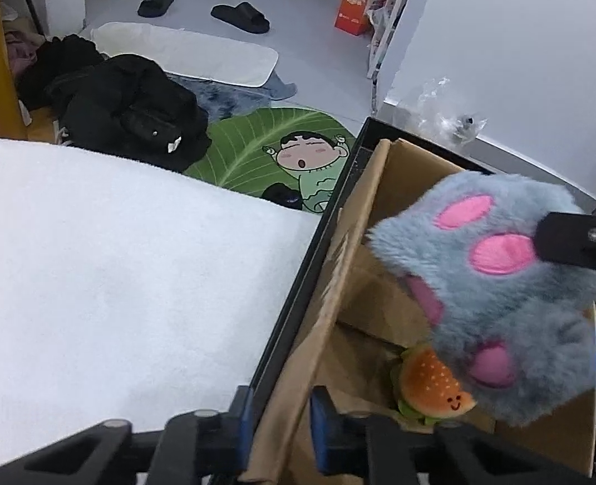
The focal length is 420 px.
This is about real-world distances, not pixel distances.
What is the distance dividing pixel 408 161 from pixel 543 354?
13.7 cm

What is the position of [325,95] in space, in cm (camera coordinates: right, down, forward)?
(8.4, -44.8, 119.8)

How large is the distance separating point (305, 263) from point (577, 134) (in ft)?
3.983

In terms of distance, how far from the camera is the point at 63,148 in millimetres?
293

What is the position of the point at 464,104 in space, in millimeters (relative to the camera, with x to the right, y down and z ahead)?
(465, -399, 1056)

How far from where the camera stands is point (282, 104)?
1.114 meters

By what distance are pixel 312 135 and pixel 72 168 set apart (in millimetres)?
835

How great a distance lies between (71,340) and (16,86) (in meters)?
1.048

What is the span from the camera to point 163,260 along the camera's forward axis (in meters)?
0.257

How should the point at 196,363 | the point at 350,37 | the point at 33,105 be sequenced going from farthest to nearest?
the point at 350,37, the point at 33,105, the point at 196,363

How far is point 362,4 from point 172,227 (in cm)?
151.9

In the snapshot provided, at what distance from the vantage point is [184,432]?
0.087 meters

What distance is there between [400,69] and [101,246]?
1010mm

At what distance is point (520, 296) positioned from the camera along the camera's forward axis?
127 millimetres

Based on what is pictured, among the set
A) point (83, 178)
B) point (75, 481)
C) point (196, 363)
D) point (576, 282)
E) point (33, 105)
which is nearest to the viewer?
point (75, 481)

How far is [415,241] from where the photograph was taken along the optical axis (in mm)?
159

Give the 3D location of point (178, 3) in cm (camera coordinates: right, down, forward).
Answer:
(-47.0, -100.0, 144.6)

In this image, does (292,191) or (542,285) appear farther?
(292,191)

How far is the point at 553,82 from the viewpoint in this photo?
93.8 centimetres

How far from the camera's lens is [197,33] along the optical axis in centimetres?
127.8

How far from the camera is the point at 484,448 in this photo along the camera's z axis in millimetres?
78

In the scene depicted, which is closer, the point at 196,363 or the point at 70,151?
the point at 196,363

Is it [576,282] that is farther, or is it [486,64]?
[486,64]
